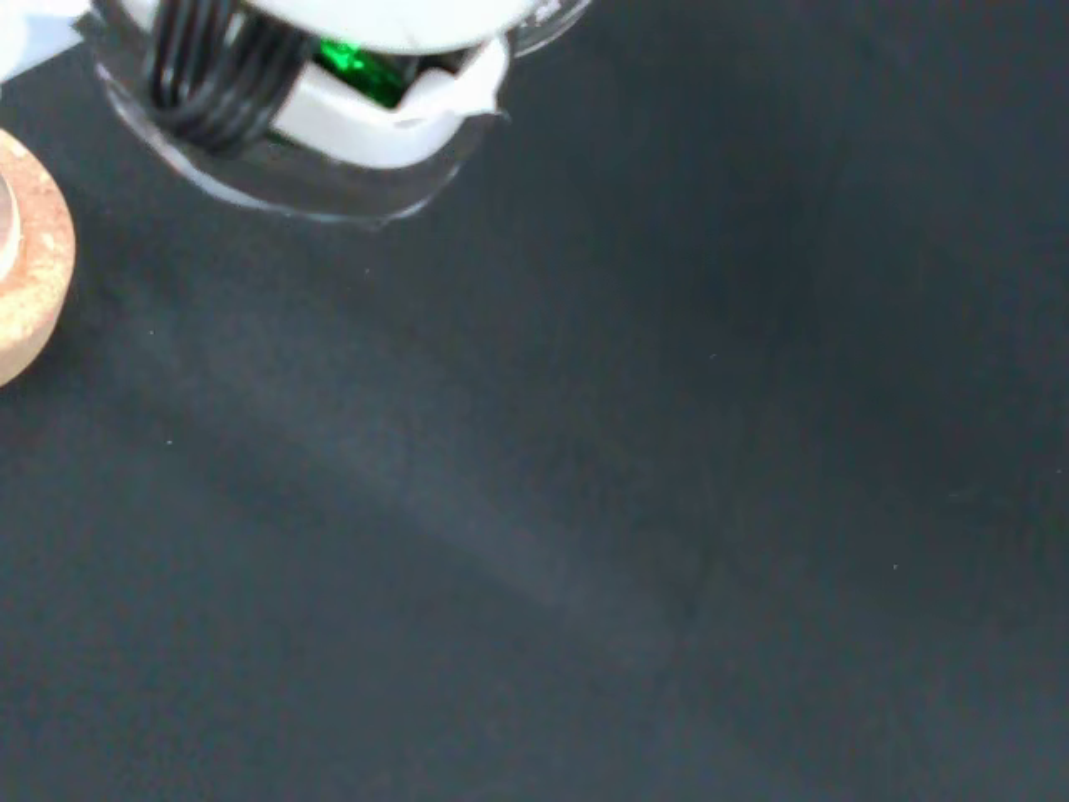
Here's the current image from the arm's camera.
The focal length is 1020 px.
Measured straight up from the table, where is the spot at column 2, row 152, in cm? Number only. 2.7
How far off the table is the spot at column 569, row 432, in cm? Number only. 0.0
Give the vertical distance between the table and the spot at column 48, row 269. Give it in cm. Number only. 2.7
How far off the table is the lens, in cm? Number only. 30.1
